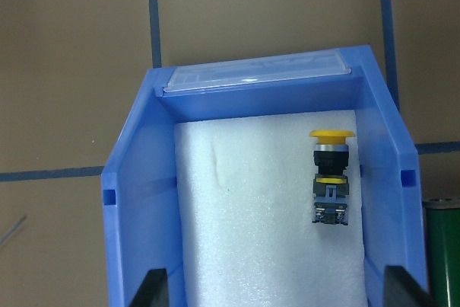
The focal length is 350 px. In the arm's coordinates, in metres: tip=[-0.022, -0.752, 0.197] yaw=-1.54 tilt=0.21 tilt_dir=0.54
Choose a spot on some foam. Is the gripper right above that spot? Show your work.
Foam: at (266, 269)
Spot straight below the gripper: (280, 223)
Offset right in the image ≈ -0.014 m
Offset up in the image ≈ -0.043 m
Image right, in the arm's axes = (cos(yaw), sin(yaw)) = (cos(-1.54), sin(-1.54)) = (0.031, -1.000)
Image up, in the arm's axes = (-sin(yaw), cos(yaw)) = (1.000, 0.031)
Move = offset right * image right + offset up * image up = -0.014 * (0.031, -1.000) + (-0.043) * (1.000, 0.031) = (-0.043, 0.013) m
New position = tip + move = (-0.022, -0.752) + (-0.043, 0.013) = (-0.065, -0.739) m
Length of the move = sqrt((-0.043)^2 + 0.013^2) = 0.045 m
Lined up (within 0.02 m)? 0.045 >= 0.02, so no
